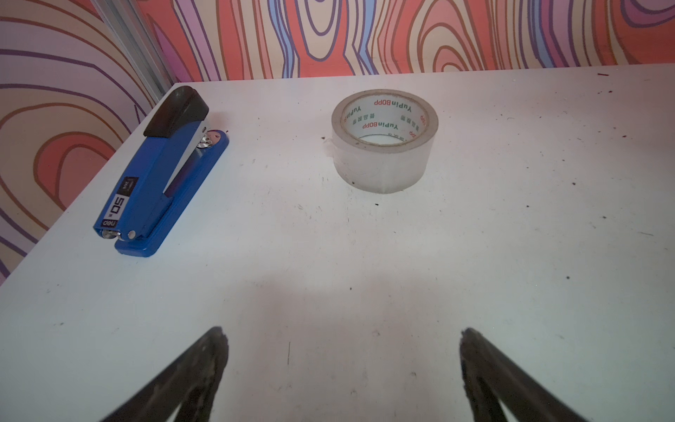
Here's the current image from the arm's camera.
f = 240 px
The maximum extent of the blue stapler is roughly 13.9 centimetres.
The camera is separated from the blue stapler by 19.9 centimetres.
